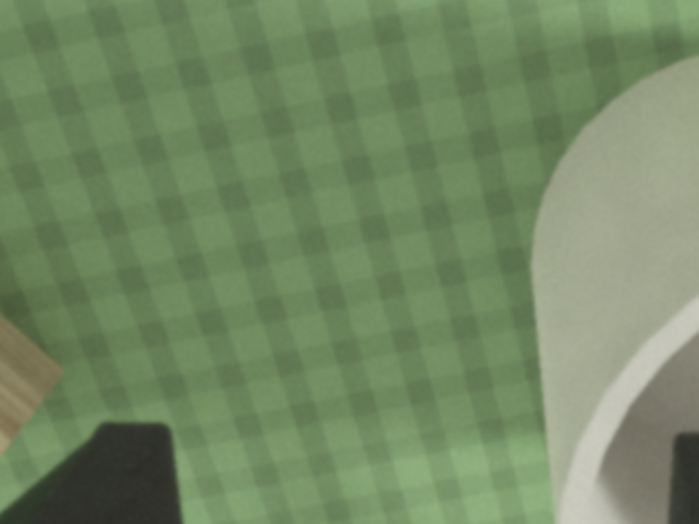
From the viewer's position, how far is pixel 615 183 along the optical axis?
152mm

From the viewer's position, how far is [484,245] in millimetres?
196

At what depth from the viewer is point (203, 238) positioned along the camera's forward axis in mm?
203

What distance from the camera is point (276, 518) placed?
0.740ft

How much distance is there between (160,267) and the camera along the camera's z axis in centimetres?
20.6

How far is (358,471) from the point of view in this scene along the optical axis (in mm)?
219

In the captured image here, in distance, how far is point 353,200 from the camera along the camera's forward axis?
19.6 centimetres
